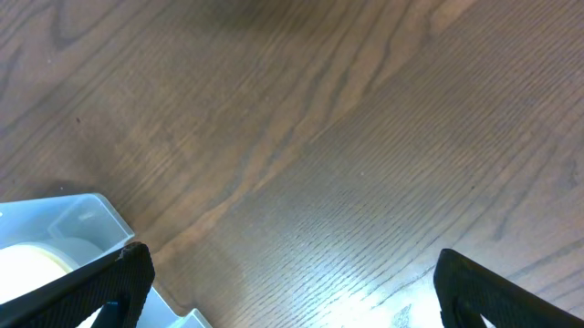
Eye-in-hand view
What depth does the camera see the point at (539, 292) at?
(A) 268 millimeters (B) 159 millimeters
A
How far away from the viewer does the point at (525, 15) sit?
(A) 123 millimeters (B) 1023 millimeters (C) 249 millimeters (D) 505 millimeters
C
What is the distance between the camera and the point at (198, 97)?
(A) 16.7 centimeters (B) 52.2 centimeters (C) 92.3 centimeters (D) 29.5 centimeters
D
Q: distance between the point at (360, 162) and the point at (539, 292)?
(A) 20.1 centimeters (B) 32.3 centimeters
A
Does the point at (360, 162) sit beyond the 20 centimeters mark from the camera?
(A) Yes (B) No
A
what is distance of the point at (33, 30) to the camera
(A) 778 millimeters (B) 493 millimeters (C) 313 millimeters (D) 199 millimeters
C
